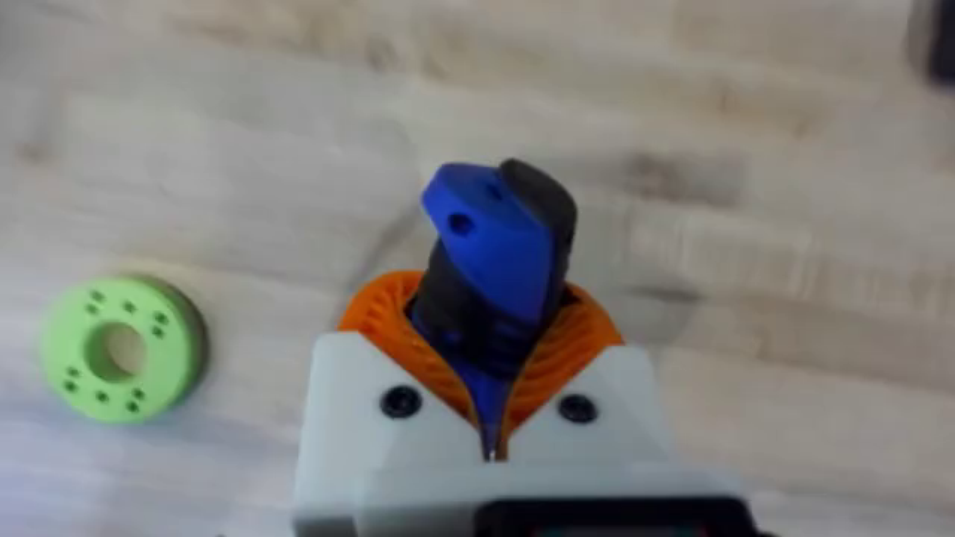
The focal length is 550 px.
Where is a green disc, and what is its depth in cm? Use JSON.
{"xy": [127, 306], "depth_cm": 32.8}
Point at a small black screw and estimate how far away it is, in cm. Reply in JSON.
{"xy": [403, 397], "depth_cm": 13.6}
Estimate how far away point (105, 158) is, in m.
0.332
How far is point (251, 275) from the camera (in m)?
0.345
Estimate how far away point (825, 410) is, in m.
0.369
